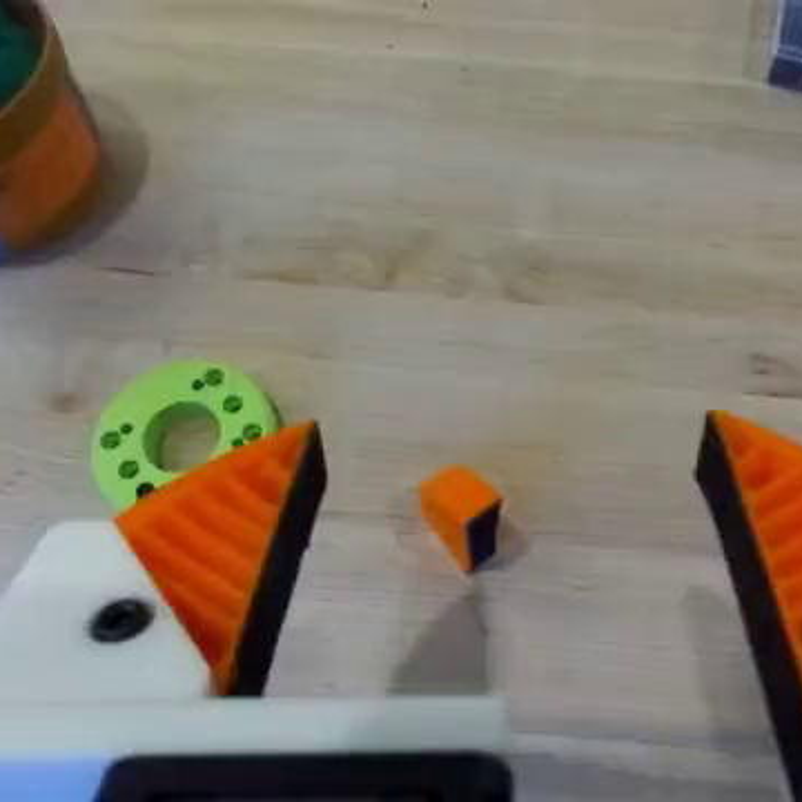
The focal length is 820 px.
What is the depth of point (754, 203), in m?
0.500
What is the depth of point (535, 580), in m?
0.399
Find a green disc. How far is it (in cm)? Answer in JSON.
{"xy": [188, 390], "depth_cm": 41.5}
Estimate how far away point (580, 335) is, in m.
0.458
